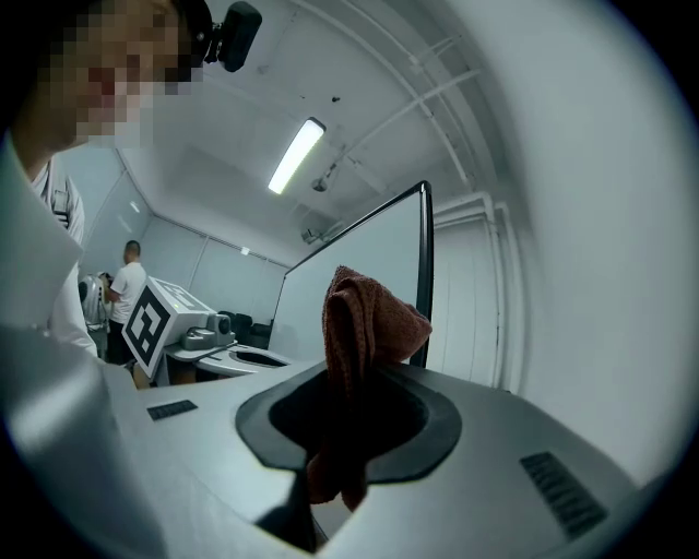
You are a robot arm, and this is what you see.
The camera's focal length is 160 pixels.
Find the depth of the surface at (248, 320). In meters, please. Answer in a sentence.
From where the picture was taken, the surface at (248, 320) is about 2.75 m away.
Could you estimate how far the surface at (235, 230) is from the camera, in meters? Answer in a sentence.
Along the camera's viewing axis, the surface at (235, 230) is 2.85 m out.
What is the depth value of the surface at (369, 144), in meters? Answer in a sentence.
The estimated depth of the surface at (369, 144) from the camera is 1.90 m.
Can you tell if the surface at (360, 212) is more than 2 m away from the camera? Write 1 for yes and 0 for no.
1
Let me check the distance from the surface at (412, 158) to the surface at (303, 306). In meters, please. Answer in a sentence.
The actual distance between the surface at (412, 158) and the surface at (303, 306) is close to 2.45 m.
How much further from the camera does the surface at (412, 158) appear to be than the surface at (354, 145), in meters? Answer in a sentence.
The offset in depth of the surface at (412, 158) relative to the surface at (354, 145) is 0.58 m.
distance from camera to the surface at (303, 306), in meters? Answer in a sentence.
The surface at (303, 306) has a depth from the camera of 0.71 m.
